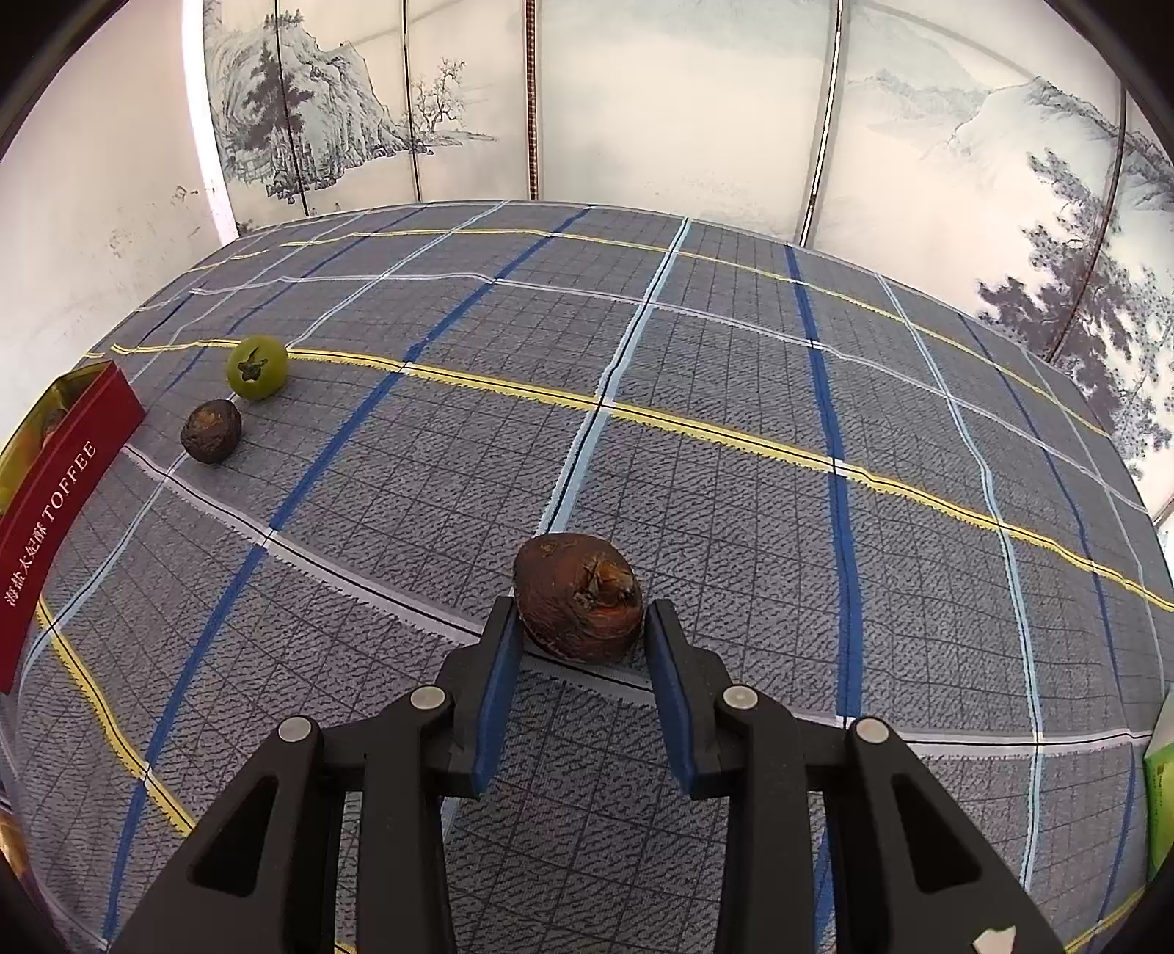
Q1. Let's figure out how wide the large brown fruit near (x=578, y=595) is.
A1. 3.3 centimetres

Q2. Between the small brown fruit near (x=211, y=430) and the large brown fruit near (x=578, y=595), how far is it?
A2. 19.3 centimetres

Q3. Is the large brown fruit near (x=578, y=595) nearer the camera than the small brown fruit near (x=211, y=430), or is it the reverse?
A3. the large brown fruit

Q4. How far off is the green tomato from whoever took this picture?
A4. 18.3 centimetres

